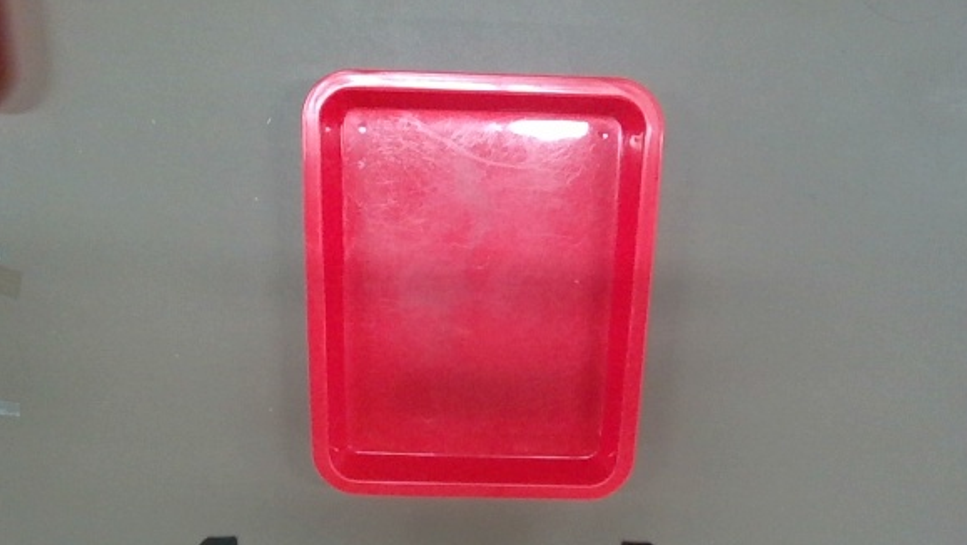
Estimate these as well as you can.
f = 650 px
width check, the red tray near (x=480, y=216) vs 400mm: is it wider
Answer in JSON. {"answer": false}
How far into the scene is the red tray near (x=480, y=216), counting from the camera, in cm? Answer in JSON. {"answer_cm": 51.2}
